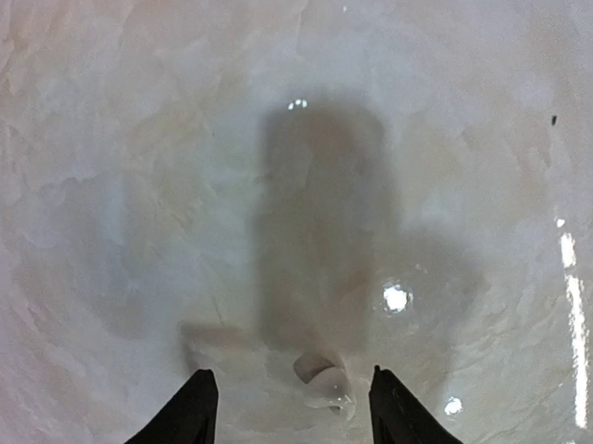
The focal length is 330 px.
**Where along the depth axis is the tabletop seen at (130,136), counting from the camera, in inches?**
Approximately 3.7in.

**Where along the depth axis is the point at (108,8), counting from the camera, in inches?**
Approximately 3.3in.

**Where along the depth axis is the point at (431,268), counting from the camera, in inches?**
Approximately 4.1in.

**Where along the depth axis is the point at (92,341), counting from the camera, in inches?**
Approximately 4.6in.

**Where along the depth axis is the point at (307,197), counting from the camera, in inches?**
Approximately 3.9in.

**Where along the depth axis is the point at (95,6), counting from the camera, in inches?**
Approximately 3.2in.

